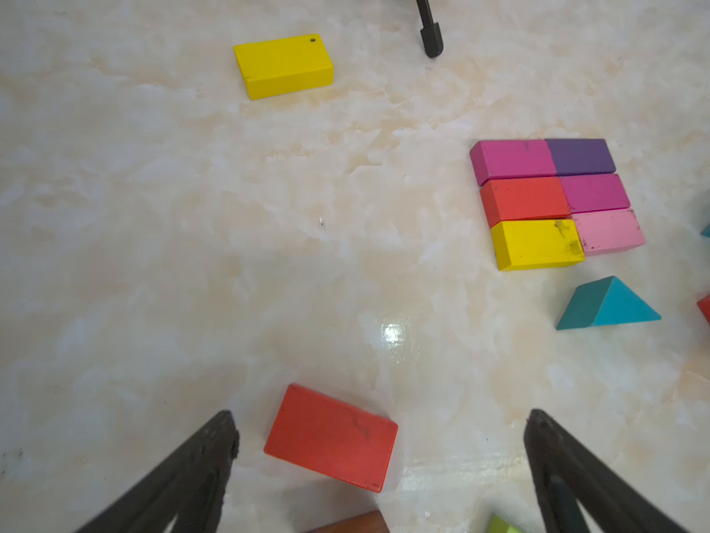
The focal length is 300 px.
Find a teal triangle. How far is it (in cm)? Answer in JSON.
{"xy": [625, 308], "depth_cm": 18.6}
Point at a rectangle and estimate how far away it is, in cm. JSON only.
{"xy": [326, 435], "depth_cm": 14.6}
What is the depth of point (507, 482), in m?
0.171
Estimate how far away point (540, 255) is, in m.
0.201
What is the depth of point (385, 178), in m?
0.210
